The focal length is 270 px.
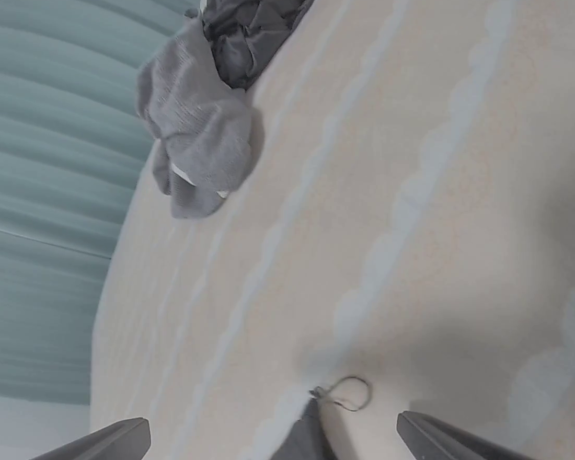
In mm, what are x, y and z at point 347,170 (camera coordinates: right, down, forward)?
(32, -32, 148)

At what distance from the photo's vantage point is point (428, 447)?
6.0cm

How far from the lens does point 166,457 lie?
198 millimetres

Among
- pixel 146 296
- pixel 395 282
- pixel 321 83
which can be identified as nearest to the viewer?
pixel 395 282

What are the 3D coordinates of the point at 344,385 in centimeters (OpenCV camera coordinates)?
(2.6, 6.6, 10.5)

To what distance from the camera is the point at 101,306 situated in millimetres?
1054

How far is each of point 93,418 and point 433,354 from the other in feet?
3.533

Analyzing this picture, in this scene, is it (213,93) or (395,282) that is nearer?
(395,282)

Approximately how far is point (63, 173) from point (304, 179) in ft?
4.879

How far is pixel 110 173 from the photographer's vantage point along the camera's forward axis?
4.076 feet

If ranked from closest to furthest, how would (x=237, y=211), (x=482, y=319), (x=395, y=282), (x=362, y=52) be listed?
(x=482, y=319) < (x=395, y=282) < (x=362, y=52) < (x=237, y=211)

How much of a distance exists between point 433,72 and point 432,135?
0.132 ft

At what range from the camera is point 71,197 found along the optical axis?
1.178 metres

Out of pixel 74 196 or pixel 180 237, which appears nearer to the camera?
pixel 180 237

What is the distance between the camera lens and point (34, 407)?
1.368 meters

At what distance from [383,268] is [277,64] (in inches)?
10.30

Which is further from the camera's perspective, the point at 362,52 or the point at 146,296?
the point at 146,296

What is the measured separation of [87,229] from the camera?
4.191 feet

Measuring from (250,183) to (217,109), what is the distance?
69mm

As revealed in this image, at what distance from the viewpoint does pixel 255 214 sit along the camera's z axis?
205 millimetres

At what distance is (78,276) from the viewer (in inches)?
52.78

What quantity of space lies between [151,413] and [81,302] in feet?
5.348

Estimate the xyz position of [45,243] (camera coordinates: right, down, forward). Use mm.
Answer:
(-1322, 9, 1171)
